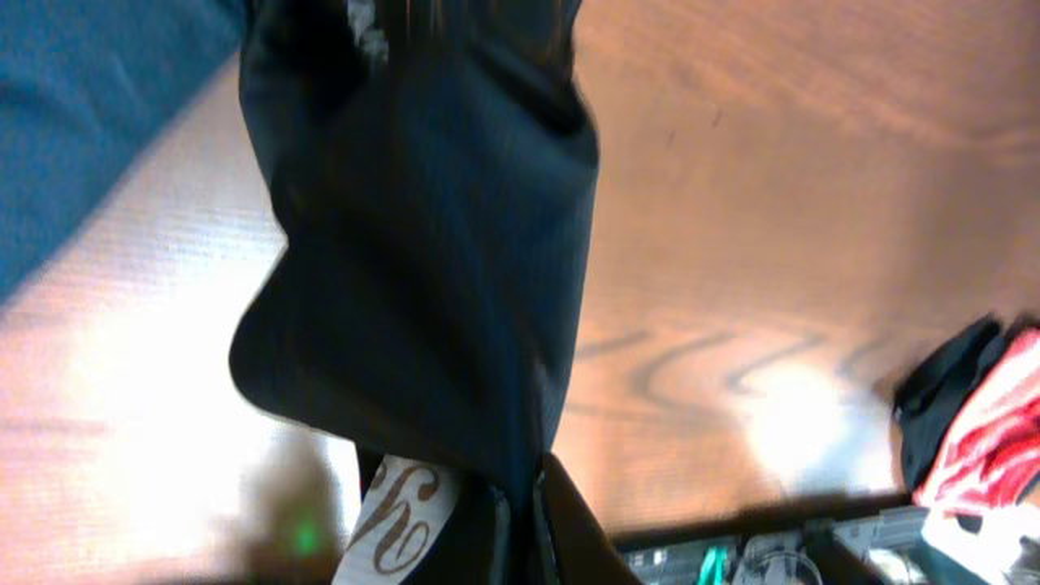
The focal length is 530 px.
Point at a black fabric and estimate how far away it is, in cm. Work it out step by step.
Pixel: (933, 392)
Endpoints: (902, 448), (983, 317)
Size in pixels = √((983 − 902)² + (448 − 317)²) = 154 px
True size ≈ 17.0 cm
Distance from the camera = focal length × true size / size in pixels = 530 × 17.0 / 154 = 58.5 cm
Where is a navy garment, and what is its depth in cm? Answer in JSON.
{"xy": [109, 59], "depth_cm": 18.6}
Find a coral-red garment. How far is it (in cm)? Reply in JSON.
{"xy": [987, 460], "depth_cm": 64.1}
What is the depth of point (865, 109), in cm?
41.8
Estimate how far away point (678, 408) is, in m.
0.457
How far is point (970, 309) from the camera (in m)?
0.562
